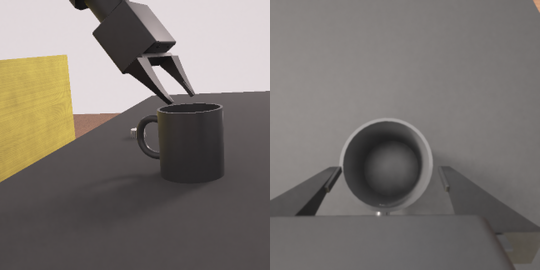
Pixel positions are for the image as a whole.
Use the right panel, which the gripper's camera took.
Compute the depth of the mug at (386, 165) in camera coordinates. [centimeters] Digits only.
20.1
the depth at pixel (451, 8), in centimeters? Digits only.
28.7
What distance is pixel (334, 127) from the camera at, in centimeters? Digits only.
21.7
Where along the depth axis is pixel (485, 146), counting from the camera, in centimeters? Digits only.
21.7
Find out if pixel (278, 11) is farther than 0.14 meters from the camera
yep
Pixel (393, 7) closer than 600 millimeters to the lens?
yep
